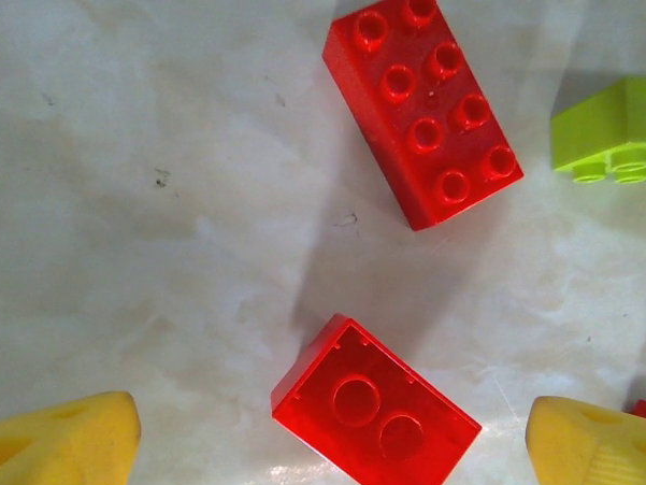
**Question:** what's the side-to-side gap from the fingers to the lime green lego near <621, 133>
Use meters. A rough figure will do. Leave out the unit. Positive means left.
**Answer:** -0.08

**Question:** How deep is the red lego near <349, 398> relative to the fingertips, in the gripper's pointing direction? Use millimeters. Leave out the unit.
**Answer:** 15

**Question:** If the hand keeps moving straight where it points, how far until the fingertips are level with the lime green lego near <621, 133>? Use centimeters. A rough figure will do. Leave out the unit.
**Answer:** 5

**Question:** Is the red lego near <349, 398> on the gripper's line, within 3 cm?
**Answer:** Yep.

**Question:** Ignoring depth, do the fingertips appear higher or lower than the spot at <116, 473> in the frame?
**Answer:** Higher.

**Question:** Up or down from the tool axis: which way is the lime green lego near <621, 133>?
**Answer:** up

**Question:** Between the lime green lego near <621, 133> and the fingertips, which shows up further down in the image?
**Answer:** The fingertips.

